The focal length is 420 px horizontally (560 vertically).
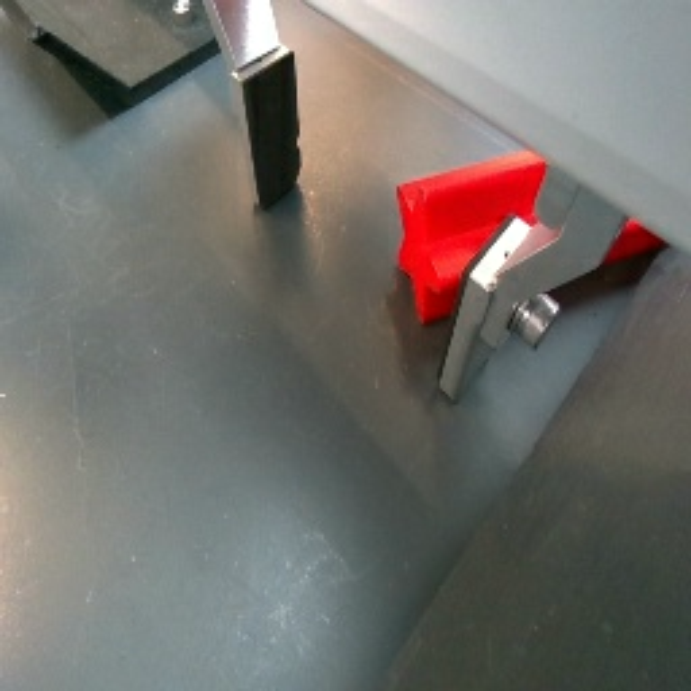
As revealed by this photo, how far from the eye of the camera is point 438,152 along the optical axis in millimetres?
180

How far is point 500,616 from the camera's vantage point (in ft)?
0.273

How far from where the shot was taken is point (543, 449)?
10.9cm

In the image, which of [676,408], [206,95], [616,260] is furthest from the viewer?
[206,95]

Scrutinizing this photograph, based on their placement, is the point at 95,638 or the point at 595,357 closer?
the point at 95,638

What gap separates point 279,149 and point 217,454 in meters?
0.094

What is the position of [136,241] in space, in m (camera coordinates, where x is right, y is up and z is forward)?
(-0.077, 0.030, 0.161)

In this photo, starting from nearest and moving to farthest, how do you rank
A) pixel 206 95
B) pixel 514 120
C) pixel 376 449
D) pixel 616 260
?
pixel 514 120 < pixel 376 449 < pixel 616 260 < pixel 206 95

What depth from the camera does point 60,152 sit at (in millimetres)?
186

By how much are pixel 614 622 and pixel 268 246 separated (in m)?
0.130

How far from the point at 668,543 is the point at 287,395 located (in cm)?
9.5

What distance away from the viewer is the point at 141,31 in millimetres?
218

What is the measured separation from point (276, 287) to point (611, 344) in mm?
107

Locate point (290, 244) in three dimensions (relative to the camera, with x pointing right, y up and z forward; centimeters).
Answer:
(-1.8, 2.9, 15.9)

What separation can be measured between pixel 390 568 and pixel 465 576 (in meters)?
0.020

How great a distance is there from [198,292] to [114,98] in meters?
0.111

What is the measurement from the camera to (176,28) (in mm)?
219

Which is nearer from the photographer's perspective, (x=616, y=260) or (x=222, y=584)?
(x=222, y=584)

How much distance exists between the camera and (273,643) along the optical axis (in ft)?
0.332

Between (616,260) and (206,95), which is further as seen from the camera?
(206,95)

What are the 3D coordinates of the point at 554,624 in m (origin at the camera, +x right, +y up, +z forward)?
(0.039, -0.038, 0.075)

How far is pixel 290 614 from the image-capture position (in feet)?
0.341

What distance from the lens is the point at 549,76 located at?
0.061m
